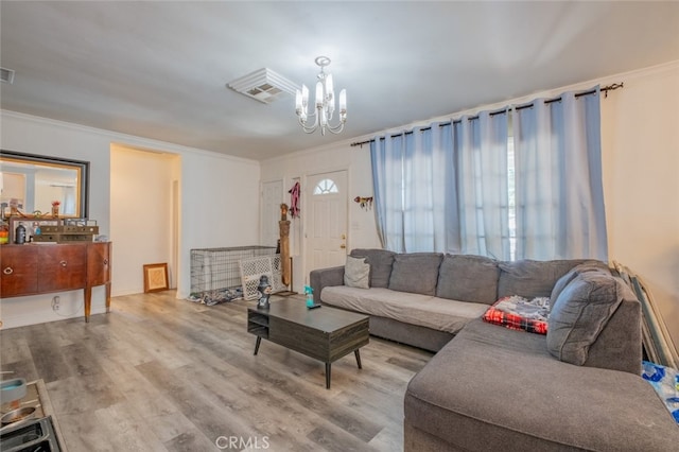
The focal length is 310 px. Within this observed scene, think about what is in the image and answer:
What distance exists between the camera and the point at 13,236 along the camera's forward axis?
11.1 feet

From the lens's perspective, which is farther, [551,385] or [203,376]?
[203,376]

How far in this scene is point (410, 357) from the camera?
2.80 metres

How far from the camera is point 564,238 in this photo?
9.34 feet

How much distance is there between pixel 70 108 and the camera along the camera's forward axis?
11.2 ft

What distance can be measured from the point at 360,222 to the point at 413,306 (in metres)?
1.82

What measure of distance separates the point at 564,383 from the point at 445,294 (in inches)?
71.7

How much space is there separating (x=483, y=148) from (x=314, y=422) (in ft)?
9.92

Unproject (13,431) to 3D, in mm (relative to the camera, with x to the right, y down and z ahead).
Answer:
(-926, 583, 870)

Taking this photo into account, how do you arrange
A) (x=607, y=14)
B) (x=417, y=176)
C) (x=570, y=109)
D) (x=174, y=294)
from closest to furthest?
(x=607, y=14) → (x=570, y=109) → (x=417, y=176) → (x=174, y=294)

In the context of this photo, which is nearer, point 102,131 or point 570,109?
point 570,109

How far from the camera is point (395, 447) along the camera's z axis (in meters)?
1.66

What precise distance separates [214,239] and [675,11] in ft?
19.2

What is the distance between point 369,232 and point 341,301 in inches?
49.4

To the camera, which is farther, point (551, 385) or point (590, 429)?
point (551, 385)

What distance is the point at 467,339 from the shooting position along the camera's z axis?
79.7 inches

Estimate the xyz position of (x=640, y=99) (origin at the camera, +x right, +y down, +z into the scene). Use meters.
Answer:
(2.60, -1.10, 2.65)

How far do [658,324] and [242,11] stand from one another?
370 centimetres

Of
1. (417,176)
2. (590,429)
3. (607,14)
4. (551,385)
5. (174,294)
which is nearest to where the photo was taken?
(590,429)

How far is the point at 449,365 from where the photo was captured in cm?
158

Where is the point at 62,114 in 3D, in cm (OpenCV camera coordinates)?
(-325, -131, 359)

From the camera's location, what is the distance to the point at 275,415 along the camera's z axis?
1.93 metres

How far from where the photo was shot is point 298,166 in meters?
5.41
